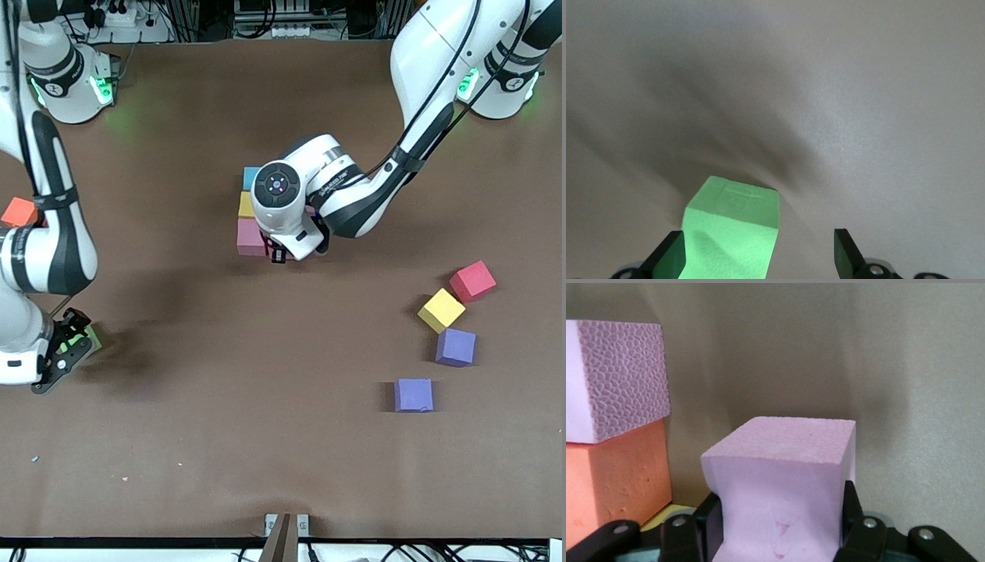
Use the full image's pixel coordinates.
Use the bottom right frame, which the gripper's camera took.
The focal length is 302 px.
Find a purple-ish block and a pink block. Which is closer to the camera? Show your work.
Purple-ish block: at (611, 376), depth ~ 15.4 cm
Pink block: at (780, 500), depth ~ 12.2 cm
Depths: 12.2 < 15.4
Closer: pink block
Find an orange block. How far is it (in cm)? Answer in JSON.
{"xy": [609, 484], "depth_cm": 15.8}
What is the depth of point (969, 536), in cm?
17.4
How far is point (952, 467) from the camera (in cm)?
16.9
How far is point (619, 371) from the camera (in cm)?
15.9
